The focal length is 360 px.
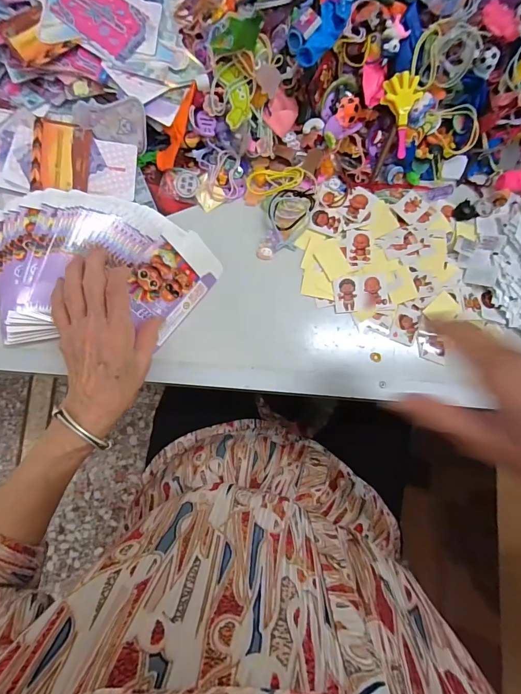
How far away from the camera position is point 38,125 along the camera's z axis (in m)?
0.406

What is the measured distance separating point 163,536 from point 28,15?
54.0 cm

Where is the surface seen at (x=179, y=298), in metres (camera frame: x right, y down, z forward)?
(-0.089, -0.054, 0.395)

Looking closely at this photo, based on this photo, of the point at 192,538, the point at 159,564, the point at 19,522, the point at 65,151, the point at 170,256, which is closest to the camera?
the point at 159,564

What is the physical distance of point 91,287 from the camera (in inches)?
12.61

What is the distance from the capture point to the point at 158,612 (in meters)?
0.185

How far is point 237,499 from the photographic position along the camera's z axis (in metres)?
0.285

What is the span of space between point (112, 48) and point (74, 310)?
0.984ft

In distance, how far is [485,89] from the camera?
0.420m

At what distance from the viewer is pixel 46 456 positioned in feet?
0.976

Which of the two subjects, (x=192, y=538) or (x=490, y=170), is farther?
(x=490, y=170)

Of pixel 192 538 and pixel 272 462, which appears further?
pixel 272 462

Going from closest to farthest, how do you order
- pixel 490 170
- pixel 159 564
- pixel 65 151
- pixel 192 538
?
pixel 159 564, pixel 192 538, pixel 65 151, pixel 490 170

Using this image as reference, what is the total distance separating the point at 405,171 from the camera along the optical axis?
450mm

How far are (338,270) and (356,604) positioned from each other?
0.320 meters

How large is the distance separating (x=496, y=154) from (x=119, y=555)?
57.3 cm

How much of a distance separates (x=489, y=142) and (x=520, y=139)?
39 millimetres

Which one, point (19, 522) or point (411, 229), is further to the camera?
point (411, 229)

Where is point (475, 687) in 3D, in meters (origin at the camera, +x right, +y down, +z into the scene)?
(0.141, 0.224, 0.243)

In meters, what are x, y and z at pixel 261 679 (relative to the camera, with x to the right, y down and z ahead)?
(0.000, 0.148, 0.161)

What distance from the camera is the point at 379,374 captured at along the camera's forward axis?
0.418 meters

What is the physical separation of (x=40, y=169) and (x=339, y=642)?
0.514m

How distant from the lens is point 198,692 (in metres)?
0.153
